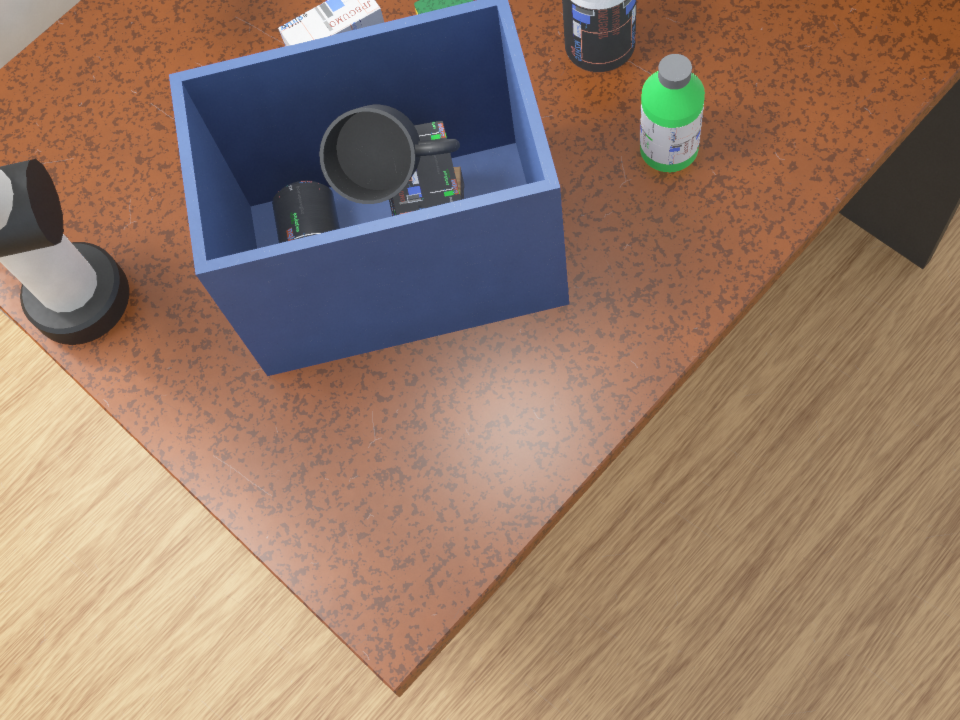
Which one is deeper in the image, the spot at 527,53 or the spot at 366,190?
That's the spot at 527,53.
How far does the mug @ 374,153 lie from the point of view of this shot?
About 1100 mm.
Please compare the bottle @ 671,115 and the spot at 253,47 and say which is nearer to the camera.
The bottle @ 671,115 is the nearer one.
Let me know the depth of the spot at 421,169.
Around 1119 mm.
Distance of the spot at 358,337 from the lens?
The spot at 358,337 sits about 1142 mm away.
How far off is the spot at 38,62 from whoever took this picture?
That's 1353 mm.
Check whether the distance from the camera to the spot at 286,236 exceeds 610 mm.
yes
